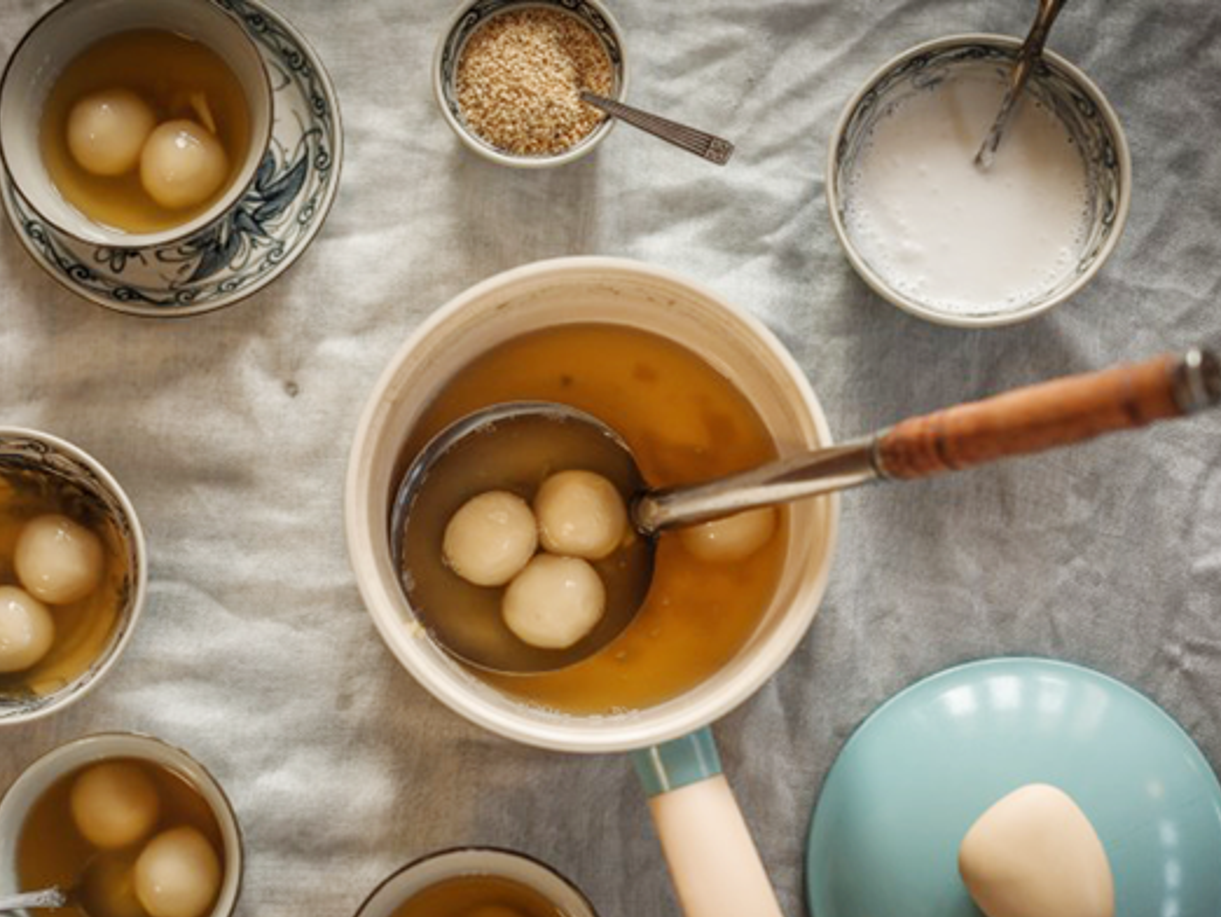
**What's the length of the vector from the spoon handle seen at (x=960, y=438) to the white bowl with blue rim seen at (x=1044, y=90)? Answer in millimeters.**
342

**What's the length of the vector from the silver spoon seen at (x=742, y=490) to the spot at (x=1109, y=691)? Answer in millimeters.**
236

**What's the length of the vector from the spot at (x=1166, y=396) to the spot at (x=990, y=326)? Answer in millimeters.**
301

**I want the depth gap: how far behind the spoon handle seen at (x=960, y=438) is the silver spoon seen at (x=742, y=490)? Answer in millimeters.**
120

